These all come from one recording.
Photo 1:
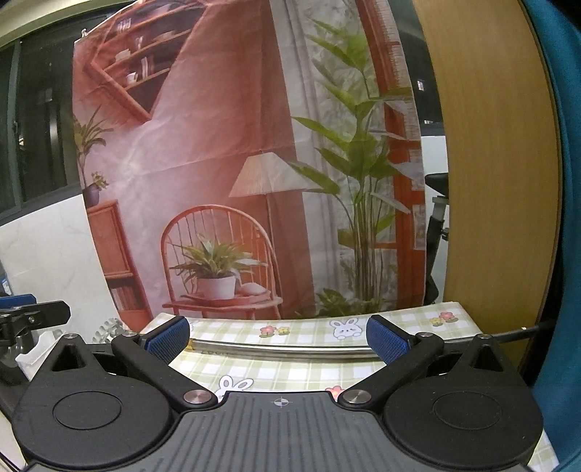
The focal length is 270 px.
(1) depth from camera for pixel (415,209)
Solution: About 770 mm.
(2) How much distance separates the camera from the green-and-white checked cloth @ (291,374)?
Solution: About 528 mm.
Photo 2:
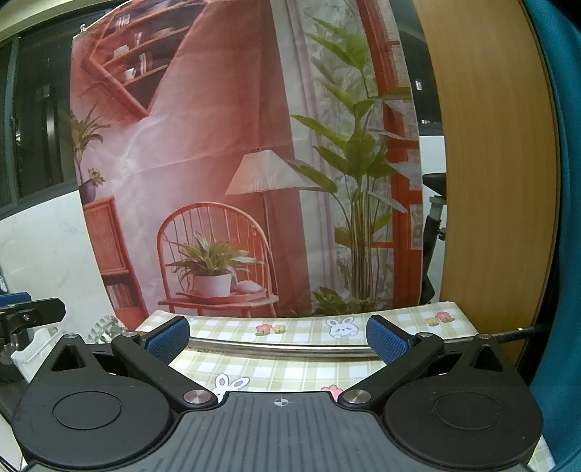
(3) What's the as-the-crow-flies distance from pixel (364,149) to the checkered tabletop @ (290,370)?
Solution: About 631 mm.
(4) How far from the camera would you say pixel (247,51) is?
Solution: About 661 mm.
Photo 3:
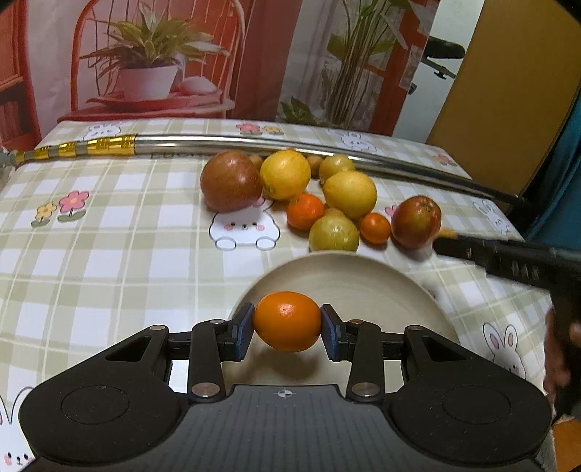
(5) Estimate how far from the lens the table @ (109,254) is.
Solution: About 213 mm.
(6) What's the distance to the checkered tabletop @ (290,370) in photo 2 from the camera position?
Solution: About 535 mm.
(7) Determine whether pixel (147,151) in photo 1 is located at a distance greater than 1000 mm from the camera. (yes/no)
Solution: No.
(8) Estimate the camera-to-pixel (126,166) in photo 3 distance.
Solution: About 299 mm.
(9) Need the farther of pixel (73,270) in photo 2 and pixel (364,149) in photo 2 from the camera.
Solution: Pixel (73,270) in photo 2.
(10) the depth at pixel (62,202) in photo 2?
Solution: About 1117 mm.
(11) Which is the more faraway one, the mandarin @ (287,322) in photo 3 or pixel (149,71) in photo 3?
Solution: Pixel (149,71) in photo 3.
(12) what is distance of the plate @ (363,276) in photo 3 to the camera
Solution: About 237 mm.
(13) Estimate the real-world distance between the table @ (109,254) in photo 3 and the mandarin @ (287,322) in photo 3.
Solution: About 187 mm.
